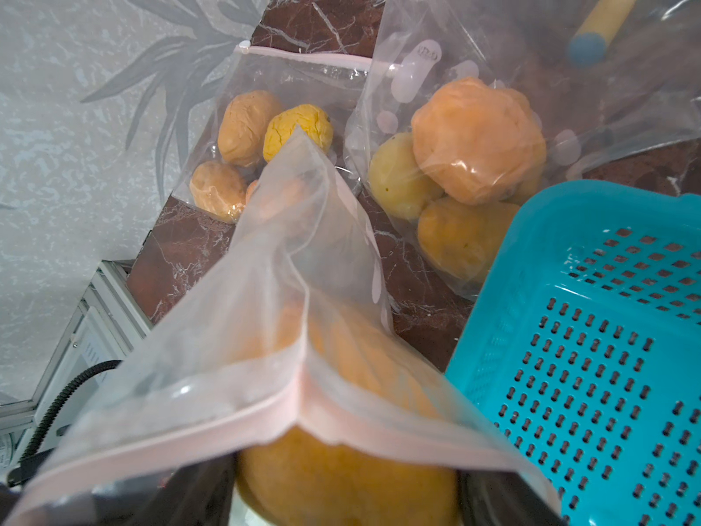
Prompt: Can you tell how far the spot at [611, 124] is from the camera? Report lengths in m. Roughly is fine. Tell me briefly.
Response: Measured from the camera, the spot at [611, 124] is 0.25 m away.

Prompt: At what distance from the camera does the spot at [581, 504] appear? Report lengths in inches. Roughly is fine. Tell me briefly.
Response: The depth of the spot at [581, 504] is 9 in.

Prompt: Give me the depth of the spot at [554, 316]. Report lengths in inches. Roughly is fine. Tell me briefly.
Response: The spot at [554, 316] appears at a camera distance of 10 in.

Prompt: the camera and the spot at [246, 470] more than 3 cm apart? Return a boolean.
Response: true

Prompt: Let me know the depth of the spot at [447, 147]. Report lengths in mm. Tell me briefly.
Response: The spot at [447, 147] sits 191 mm from the camera.

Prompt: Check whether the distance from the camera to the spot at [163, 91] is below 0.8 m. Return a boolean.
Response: true

